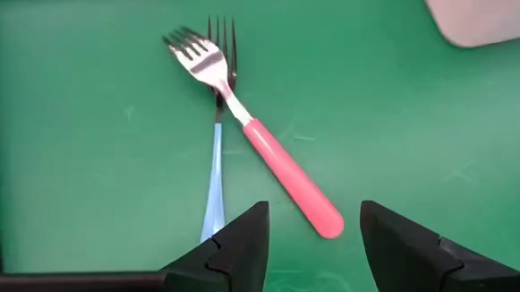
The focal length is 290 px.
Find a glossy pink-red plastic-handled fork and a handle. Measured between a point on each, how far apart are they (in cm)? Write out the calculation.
Glossy pink-red plastic-handled fork: pixel (195, 52), depth ≈ 19.6 cm
Handle: pixel (323, 215), depth ≈ 19.3 cm
Difference across the image ≈ 14.0 cm
Depth difference = 19.6 − 19.3 = 0.3 cm
Total distance = √(difference across the image² + depth difference²) = √(14.0² + 0.3²) = 14.0 cm
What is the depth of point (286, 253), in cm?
19.1
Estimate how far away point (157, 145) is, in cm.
19.4
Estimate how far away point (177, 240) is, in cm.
18.2
